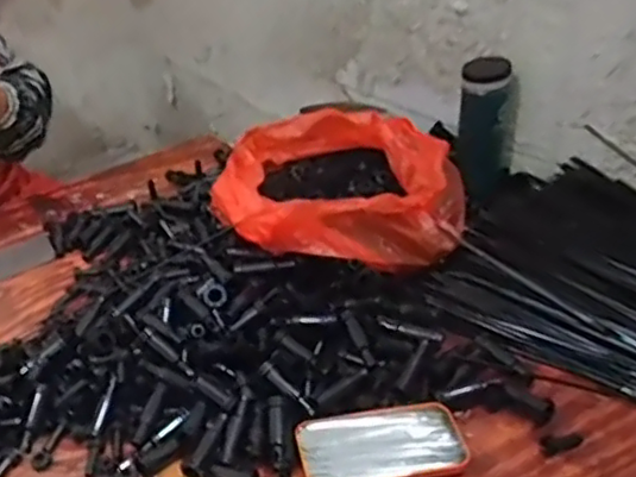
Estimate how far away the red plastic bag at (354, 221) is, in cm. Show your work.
Endpoints: (216, 177), (465, 218)
Actual size ≈ 29.8 cm
Size in the image = √((465 − 216)² + (218 − 177)²) = 252 px
Focal length ≈ 720 px
Depth = focal length × actual size / size in the image = 720 × 29.8 / 252 = 85.1 cm
